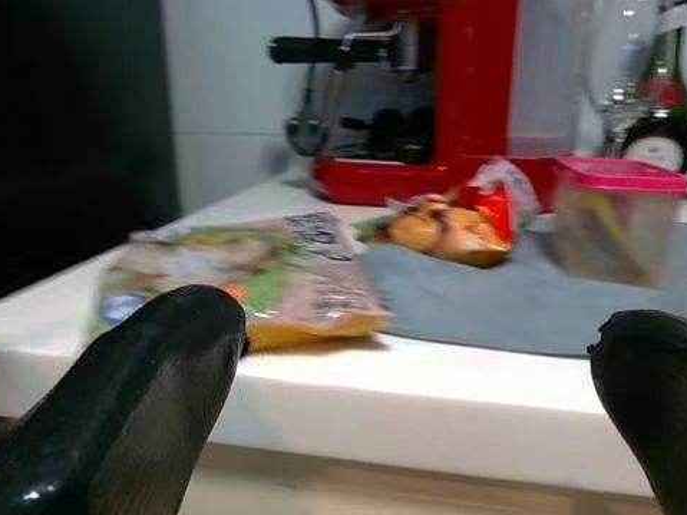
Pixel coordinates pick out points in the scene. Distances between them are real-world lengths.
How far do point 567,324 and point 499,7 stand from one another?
13.10 inches

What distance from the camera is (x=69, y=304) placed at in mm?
306

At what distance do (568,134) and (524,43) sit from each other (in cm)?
9.7

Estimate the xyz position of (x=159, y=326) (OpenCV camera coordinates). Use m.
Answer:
(-0.025, 0.009, 0.079)

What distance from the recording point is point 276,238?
0.33 meters

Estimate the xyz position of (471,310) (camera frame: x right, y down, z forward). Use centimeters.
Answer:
(6.6, 2.7, 29.6)

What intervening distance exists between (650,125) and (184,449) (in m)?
0.62

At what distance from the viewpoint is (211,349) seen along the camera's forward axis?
9.1cm

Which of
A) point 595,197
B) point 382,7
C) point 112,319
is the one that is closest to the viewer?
point 112,319

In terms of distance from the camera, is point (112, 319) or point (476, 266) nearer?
point (112, 319)

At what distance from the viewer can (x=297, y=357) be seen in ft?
0.83

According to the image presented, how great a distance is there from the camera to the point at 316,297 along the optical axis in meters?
0.26

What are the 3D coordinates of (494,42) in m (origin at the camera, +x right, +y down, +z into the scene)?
(0.133, -0.190, 0.508)

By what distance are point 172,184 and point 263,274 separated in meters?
0.56

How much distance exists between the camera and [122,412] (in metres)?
0.06

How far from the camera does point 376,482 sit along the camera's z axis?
0.841 ft

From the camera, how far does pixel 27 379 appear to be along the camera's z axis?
262mm

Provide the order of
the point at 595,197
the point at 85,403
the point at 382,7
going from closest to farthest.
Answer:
the point at 85,403
the point at 595,197
the point at 382,7

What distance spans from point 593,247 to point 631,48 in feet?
1.17

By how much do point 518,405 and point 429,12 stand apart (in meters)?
0.41

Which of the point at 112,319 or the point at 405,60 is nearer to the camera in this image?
the point at 112,319

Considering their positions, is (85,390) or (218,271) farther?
(218,271)

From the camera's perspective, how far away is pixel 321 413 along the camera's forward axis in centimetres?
23.7
